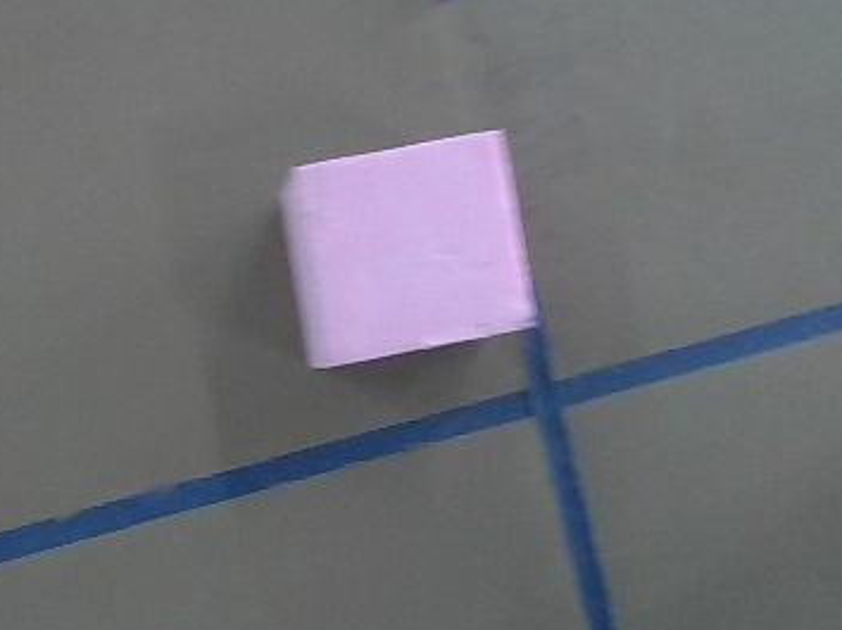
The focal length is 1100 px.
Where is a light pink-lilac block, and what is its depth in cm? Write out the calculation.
Location: (405, 238)
Endpoints: (293, 270), (522, 227)
Size in the image = √((522 − 293)² + (270 − 227)²) = 233 px
Real size ≈ 6.9 cm
Depth = focal length × real size / size in the image = 1100 × 6.9 / 233 = 32.6 cm
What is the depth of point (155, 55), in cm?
37.7
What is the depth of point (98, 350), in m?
0.37
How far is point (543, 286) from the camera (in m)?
0.39
